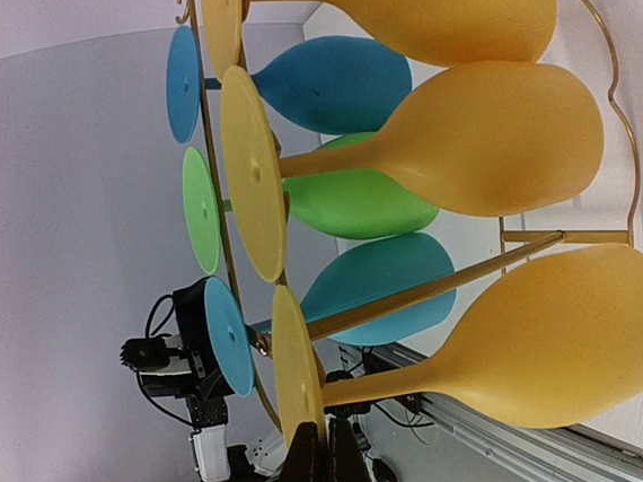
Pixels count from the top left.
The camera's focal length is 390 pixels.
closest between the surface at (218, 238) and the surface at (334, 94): surface at (218, 238)
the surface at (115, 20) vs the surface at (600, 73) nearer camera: surface at (600, 73)
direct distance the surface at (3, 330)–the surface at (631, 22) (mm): 1073
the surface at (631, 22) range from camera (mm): 224
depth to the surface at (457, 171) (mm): 123
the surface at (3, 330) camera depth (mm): 605
